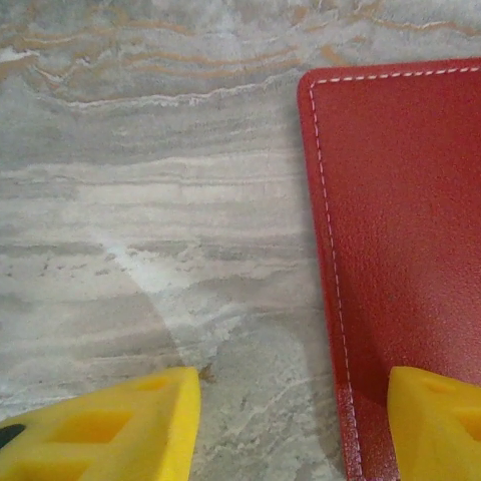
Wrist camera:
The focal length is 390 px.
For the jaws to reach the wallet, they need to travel 1.3 inches to the right, 1.7 inches up and 1.0 inches forward.
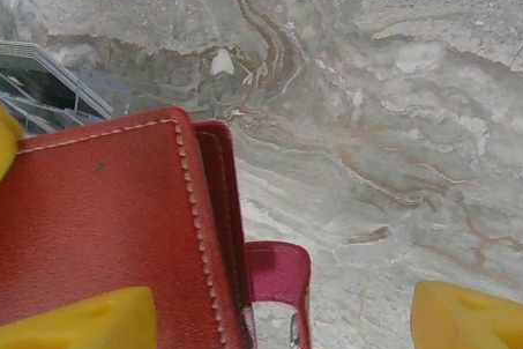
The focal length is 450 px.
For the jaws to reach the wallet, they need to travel 1.8 inches to the left, 0.3 inches up and 0.9 inches forward.
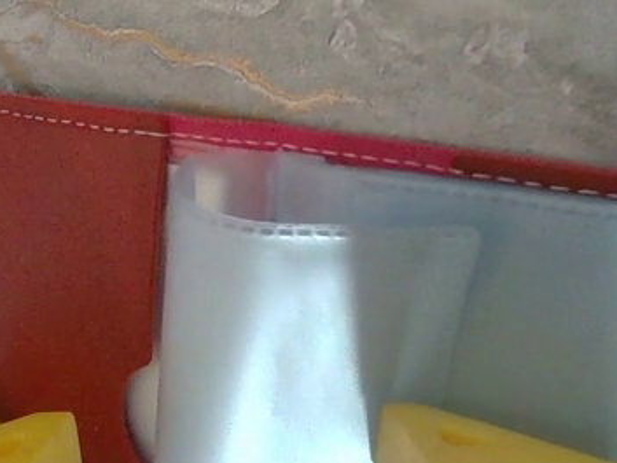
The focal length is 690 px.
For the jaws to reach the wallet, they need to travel 1.8 inches to the right, 1.0 inches up and 0.1 inches back.
